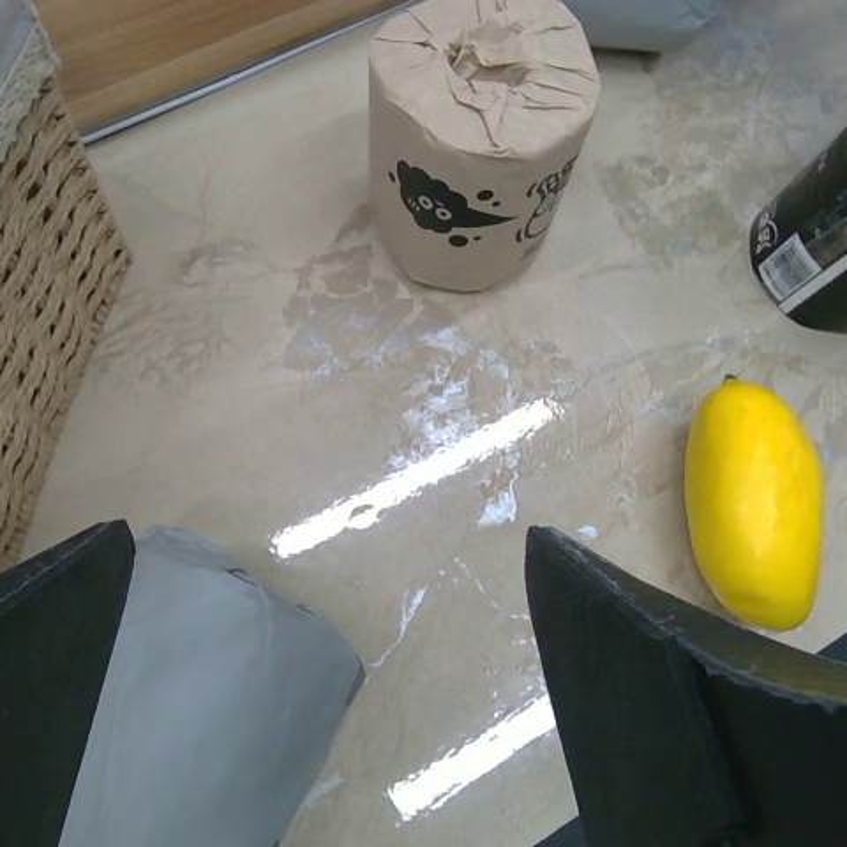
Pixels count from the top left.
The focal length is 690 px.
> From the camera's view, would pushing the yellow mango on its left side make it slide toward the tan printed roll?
No
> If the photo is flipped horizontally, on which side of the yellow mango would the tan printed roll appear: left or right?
Right
